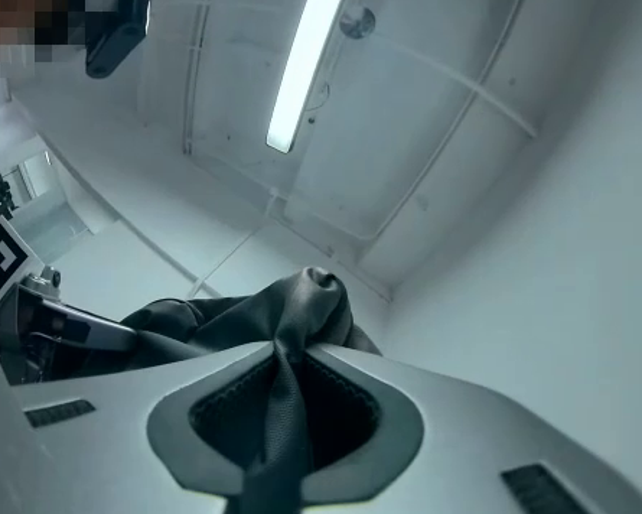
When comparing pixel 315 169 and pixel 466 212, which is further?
pixel 315 169

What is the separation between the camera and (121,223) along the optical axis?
1.43 metres

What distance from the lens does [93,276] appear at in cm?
108.8

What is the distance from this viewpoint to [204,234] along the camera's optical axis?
171.9cm

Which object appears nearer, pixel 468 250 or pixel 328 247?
pixel 468 250

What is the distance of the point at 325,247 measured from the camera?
2129 millimetres

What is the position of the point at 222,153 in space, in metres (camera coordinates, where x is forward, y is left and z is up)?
(2.227, 1.138, 1.208)

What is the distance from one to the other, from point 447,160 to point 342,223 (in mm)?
1000

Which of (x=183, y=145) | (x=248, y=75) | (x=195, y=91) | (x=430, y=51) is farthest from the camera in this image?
(x=183, y=145)

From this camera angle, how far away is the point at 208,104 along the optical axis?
188.4 centimetres

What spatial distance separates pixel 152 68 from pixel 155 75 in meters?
0.11

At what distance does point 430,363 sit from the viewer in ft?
3.76

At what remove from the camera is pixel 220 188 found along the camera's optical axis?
2149 millimetres

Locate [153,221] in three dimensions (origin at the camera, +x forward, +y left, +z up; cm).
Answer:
(156.9, 145.8, 29.0)

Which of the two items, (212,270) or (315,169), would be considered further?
(315,169)

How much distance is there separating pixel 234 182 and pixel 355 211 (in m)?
1.35

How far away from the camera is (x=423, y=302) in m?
1.55

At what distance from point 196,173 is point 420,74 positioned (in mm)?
2362

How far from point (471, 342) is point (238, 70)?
107.88 inches

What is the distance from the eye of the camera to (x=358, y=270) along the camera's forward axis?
2.12 meters

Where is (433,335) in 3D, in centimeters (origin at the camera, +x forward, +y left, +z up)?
(125.9, -69.2, -48.5)

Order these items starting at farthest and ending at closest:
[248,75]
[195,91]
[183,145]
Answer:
[183,145] → [195,91] → [248,75]

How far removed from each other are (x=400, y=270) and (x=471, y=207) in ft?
2.70
